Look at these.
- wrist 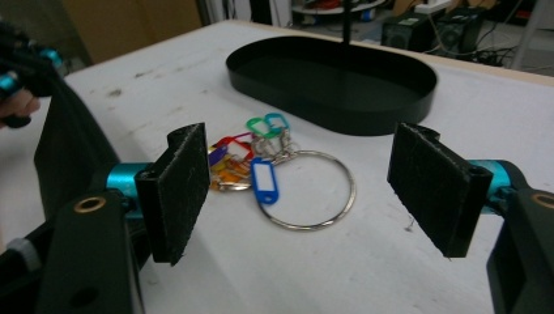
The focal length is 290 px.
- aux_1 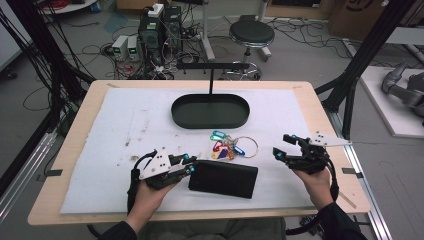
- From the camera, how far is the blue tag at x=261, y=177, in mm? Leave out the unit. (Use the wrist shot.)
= 242
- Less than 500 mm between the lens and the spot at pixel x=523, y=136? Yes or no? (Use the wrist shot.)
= yes
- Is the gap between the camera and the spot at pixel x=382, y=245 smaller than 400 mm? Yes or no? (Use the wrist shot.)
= yes
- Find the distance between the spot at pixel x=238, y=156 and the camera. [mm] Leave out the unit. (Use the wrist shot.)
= 270
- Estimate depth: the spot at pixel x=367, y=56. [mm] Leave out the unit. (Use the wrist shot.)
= 392
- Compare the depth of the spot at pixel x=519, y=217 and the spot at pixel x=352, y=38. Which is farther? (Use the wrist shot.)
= spot at pixel x=352, y=38
